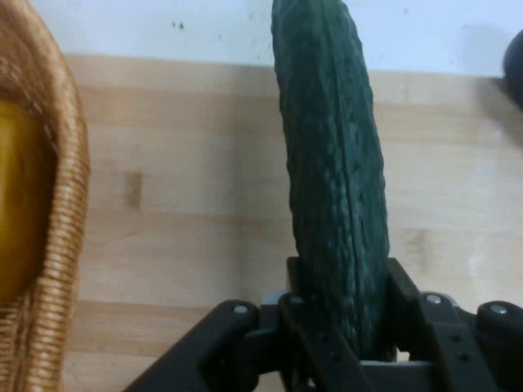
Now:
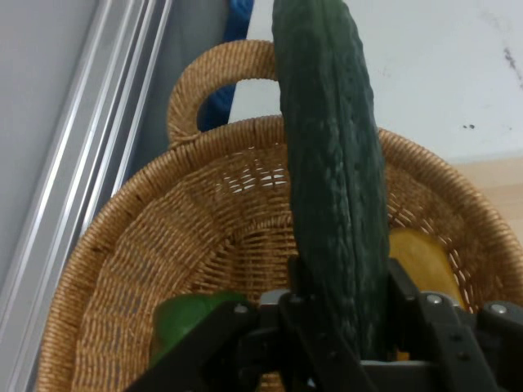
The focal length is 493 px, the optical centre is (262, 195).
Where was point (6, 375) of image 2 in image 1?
out of view
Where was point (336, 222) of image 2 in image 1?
moved
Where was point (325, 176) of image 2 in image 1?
moved
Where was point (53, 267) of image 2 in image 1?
out of view
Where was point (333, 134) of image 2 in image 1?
moved
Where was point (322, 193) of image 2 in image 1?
moved
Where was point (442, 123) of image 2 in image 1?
[137, 12]
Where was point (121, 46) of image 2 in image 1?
out of view
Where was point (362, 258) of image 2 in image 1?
moved
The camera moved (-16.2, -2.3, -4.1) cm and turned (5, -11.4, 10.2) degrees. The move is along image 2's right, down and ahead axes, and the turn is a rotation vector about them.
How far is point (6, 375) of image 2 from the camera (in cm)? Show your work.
Match in image 1: out of view, so can't triangulate
Depth ≈ 38.3 cm
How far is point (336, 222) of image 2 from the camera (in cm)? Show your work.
Match in image 1: it moved, so can't triangulate
Depth ≈ 14.5 cm
